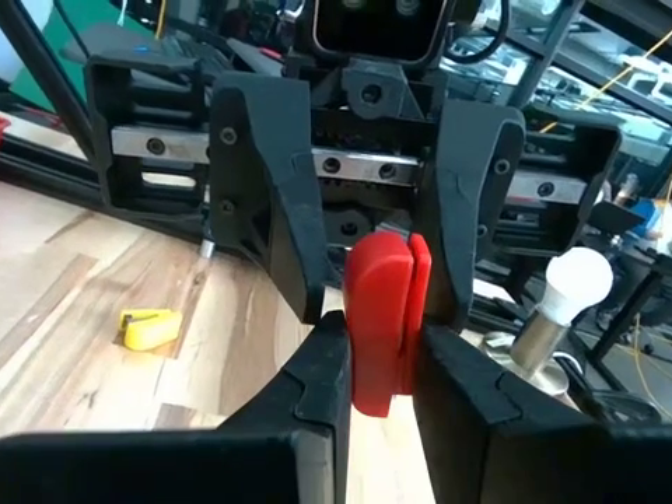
Tell me how far into the scene pixel [142, 65] sits, measured from the camera.

~0.5ft.

Which of the red stapler near [384, 321] and pixel [619, 375] is at the greater distance from the camera?

Pixel [619, 375].

In this photo, does pixel [602, 233] lie less than 5ft from the point the shot was taken from? (Y/N)

N.

